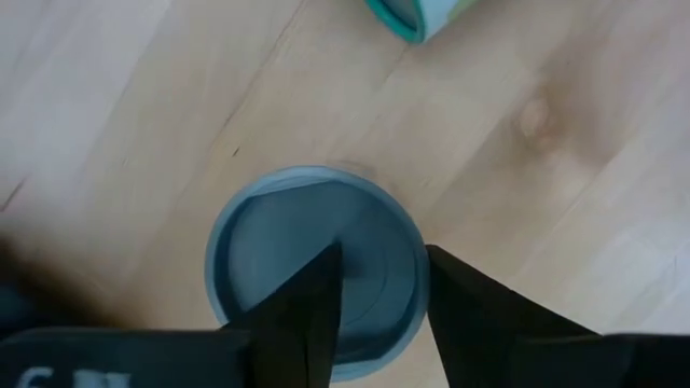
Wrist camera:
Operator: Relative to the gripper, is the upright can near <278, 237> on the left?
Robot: Yep.
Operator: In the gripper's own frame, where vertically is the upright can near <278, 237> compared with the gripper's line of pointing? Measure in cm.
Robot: 0.9 centimeters up.
